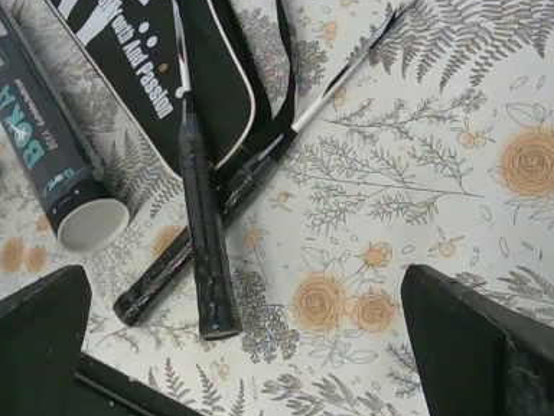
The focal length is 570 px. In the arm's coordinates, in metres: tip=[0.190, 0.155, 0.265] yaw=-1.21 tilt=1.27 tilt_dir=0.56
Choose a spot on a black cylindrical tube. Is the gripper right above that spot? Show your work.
Black cylindrical tube: at (87, 217)
Going straight down, the gripper lands at: (460, 352)
Offset right in the picture ≈ -0.282 m
Offset up in the picture ≈ 0.125 m
Picture right, in the arm's axes = (cos(yaw), sin(yaw)) = (cos(-1.21), sin(-1.21)) = (0.353, -0.936)
Picture up, in the arm's axes = (-sin(yaw), cos(yaw)) = (0.936, 0.353)
Move = offset right · picture right + offset up · picture up = -0.282 · (0.353, -0.936) + 0.125 · (0.936, 0.353) = (0.017, 0.308) m
Target = tip + move = (0.190, 0.155) + (0.017, 0.308) = (0.207, 0.463) m
Length of the move = √(0.017² + 0.308²) = 0.308 m
Lined up (within 0.02 m)? 0.308 ≥ 0.02, so no
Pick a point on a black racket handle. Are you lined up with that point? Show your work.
Black racket handle: at (218, 314)
Going straight down, the gripper lands at: (460, 352)
Offset right in the picture ≈ -0.150 m
Offset up in the picture ≈ 0.031 m
Picture right, in the arm's axes = (cos(yaw), sin(yaw)) = (cos(-1.21), sin(-1.21)) = (0.353, -0.936)
Picture up, in the arm's axes = (-sin(yaw), cos(yaw)) = (0.936, 0.353)
Move = offset right · picture right + offset up · picture up = -0.150 · (0.353, -0.936) + 0.031 · (0.936, 0.353) = (-0.024, 0.151) m
Target = tip + move = (0.190, 0.155) + (-0.024, 0.151) = (0.166, 0.306) m
Length of the move = √((-0.024)² + 0.151²) = 0.153 m
Lined up (within 0.02 m)? 0.153 ≥ 0.02, so no
